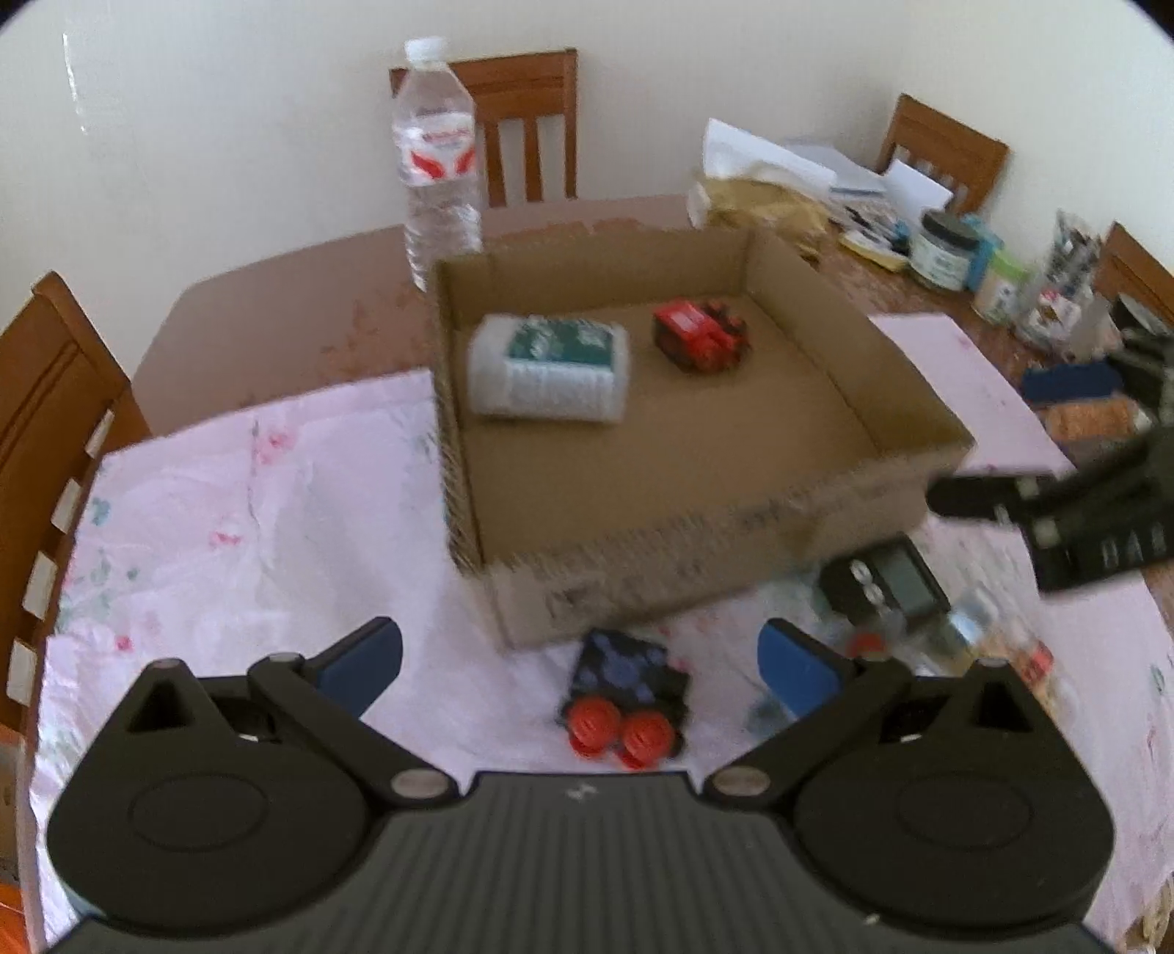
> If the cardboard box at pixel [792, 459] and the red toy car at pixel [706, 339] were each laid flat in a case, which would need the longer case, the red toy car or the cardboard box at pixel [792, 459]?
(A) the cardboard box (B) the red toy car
(A)
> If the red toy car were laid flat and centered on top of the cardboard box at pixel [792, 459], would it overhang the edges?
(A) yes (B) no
(B)
